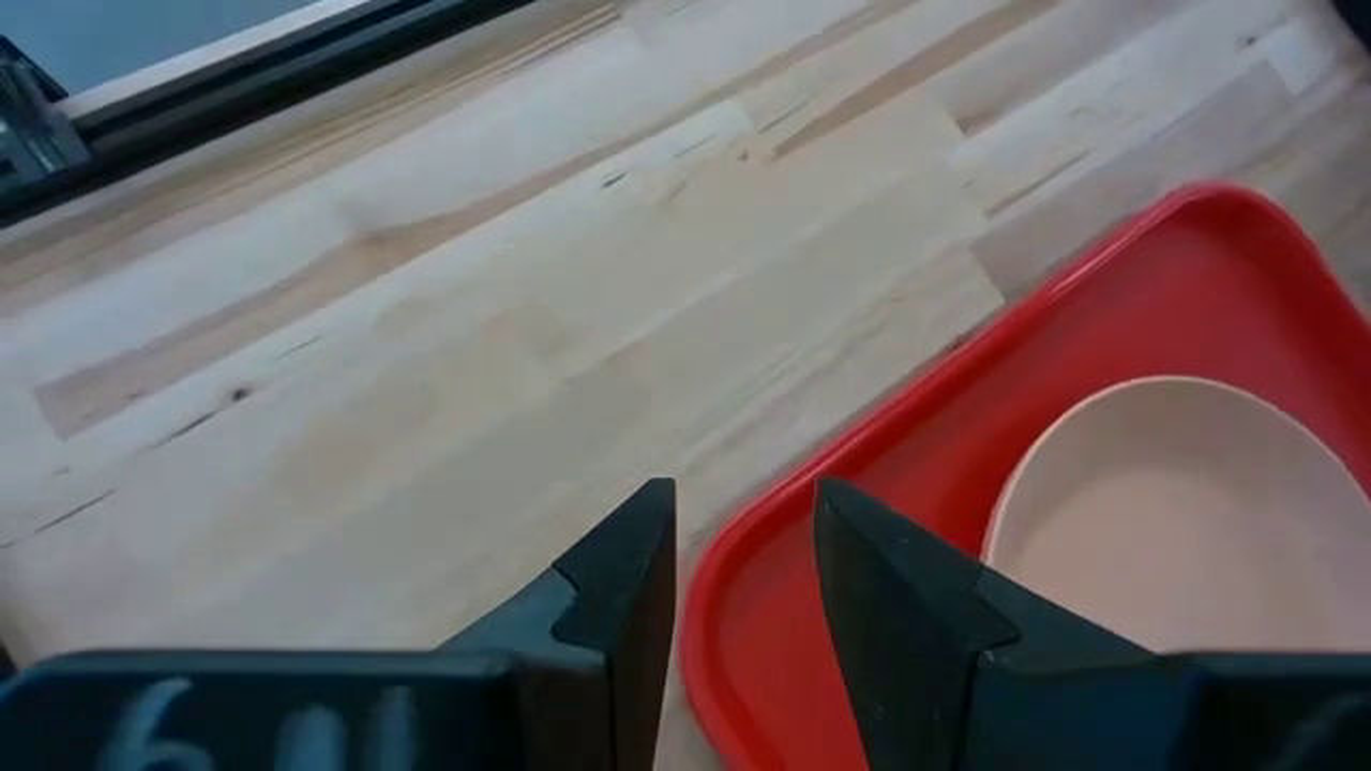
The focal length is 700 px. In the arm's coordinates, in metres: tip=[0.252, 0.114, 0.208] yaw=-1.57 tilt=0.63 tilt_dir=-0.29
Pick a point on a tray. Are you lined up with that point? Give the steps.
Tray: pixel (1207, 298)
Going straight down, the gripper lands at: (618, 551)
Gap right in the picture ≈ 0.355 m
Gap up in the picture ≈ 0.151 m
Picture right, in the arm's axes = (cos(yaw), sin(yaw)) = (cos(-1.57), sin(-1.57)) = (0.001, -1.000)
Picture up, in the arm's axes = (-sin(yaw), cos(yaw)) = (1.000, 0.001)
Move = gap right × picture right + gap up × picture up = 0.355 × (0.001, -1.000) + 0.151 × (1.000, 0.001) = (0.151, -0.355) m
Goal = tip + move = (0.252, 0.114) + (0.151, -0.355) = (0.403, -0.241) m
Distance to move = √(0.151² + (-0.355)²) = 0.386 m
Lined up (within 0.02 m)? 0.386 ≥ 0.02, so no
